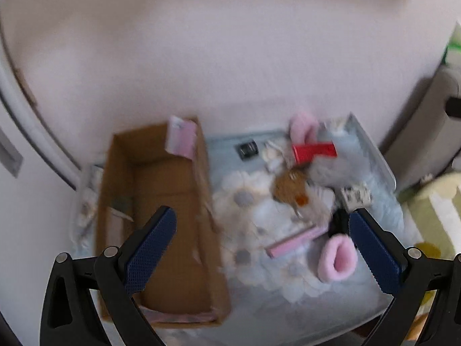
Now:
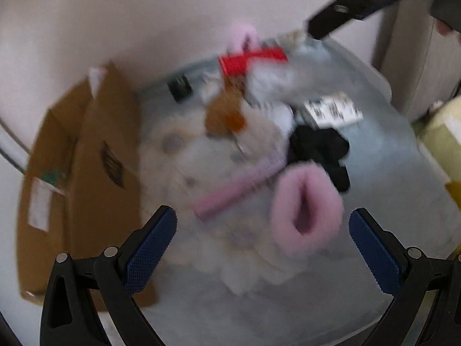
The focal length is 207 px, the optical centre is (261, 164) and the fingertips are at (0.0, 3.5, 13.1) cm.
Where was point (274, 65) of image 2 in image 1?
[327, 159]
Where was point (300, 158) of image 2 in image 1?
[339, 231]
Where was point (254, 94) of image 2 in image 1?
[313, 179]
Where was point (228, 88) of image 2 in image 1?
[294, 170]
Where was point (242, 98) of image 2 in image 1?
[305, 181]
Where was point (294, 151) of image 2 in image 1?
[335, 224]
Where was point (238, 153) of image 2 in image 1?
[296, 216]
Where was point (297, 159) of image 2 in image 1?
[338, 231]
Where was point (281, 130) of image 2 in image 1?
[328, 208]
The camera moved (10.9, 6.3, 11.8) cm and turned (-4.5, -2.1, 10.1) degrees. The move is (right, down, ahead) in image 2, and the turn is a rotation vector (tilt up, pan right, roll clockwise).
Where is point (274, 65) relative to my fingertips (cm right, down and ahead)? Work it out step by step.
In image 1: (327, 159)
Lens distortion: too large to triangulate
Depth: about 26.5 cm
Right of the camera: about 1.8 cm
Down from the camera: about -13.7 cm
From the fingertips = (right, down, depth) - fingertips = (1.8, -13.7, 26.5) - (0.0, 3.5, 13.1) = (1.8, -17.2, 13.4) cm
Would closing now pinch that exact spot? no
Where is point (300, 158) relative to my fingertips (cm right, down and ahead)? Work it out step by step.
In image 1: (339, 231)
Lens distortion: too large to triangulate
Depth: about 20.7 cm
Right of the camera = (x - centre x) * depth / focal length = (300 - 261) * 20.7 / 207 = 3.9 cm
Down from the camera = (y - centre y) * depth / focal length = (158 - 164) * 20.7 / 207 = -0.6 cm
From the fingertips = (right, down, depth) - fingertips = (3.9, -0.6, 20.7) - (0.0, 3.5, 13.1) = (3.9, -4.1, 7.6) cm
Would closing now pinch that exact spot? no
